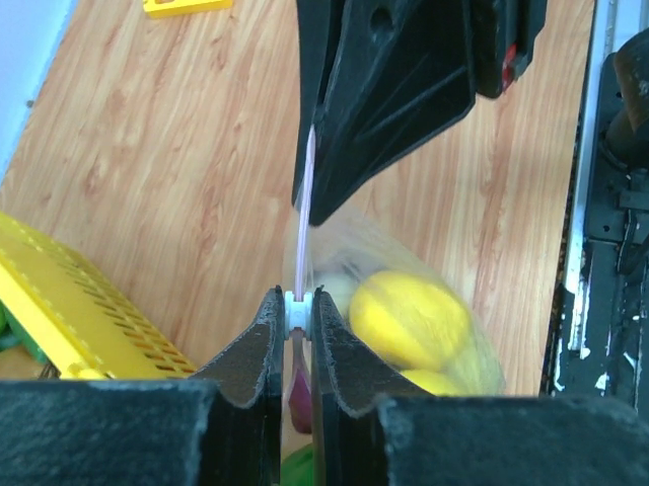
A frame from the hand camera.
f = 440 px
Query: please estimate depth for the surface at 532,346
Result: 40.6 centimeters
Query: What's the distance between the surface at 532,346 and the surface at 328,353?
Result: 37.5 centimeters
Query: How much distance separates the camera from the surface at 328,353?
Result: 9.1 centimeters
Query: Estimate the camera's range to the surface at 637,236.
Result: 40.7 centimeters
Query: Tell me the distance between the camera and the surface at 520,302.
Result: 41.9 centimeters
Query: Tell me the distance from the viewpoint to the surface at 237,378.
Result: 7.5 centimeters
Query: For the surface at 417,371 and the surface at 272,61, whose distance to the camera is larger?
Result: The surface at 272,61
